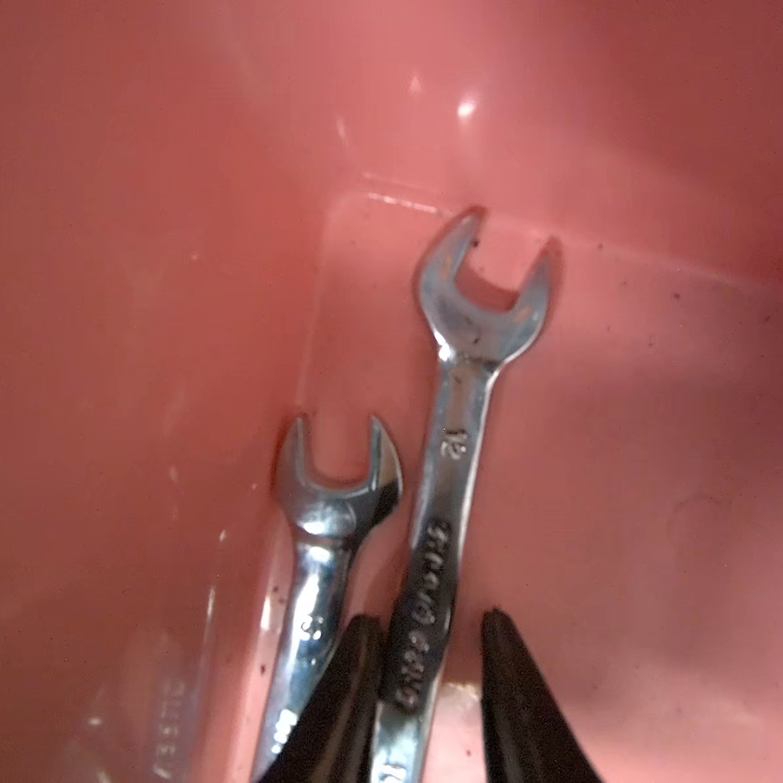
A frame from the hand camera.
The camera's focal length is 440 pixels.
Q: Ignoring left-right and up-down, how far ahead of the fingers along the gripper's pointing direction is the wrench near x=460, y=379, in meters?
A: 0.017 m
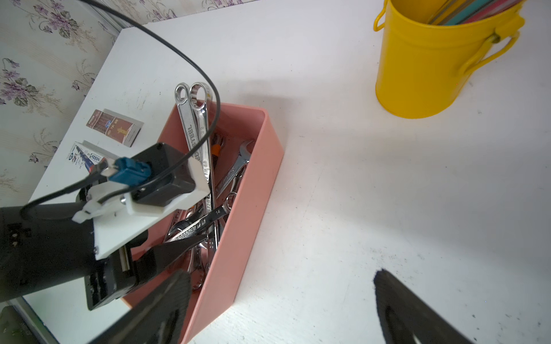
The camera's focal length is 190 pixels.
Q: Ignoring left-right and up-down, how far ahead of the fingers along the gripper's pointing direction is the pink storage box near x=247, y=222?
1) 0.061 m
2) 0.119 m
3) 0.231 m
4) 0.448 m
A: 2
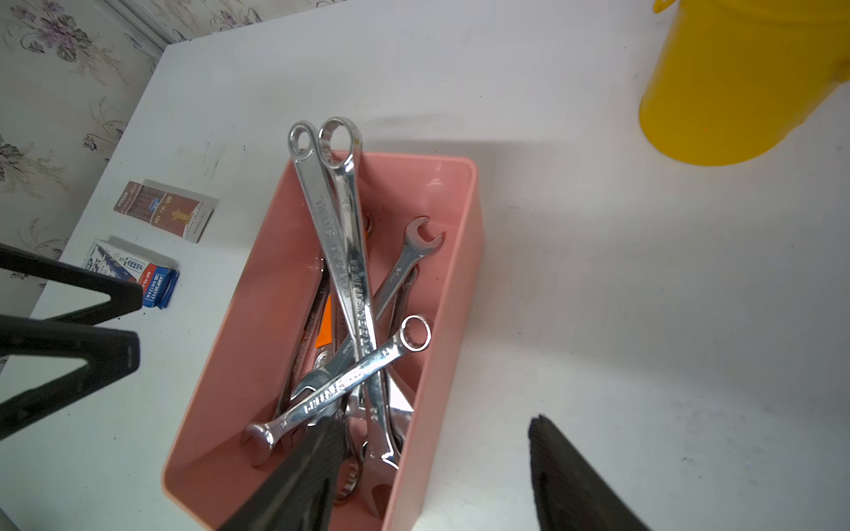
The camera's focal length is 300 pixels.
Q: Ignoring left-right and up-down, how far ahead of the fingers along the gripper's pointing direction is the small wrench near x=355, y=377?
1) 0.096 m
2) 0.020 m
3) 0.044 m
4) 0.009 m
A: 1
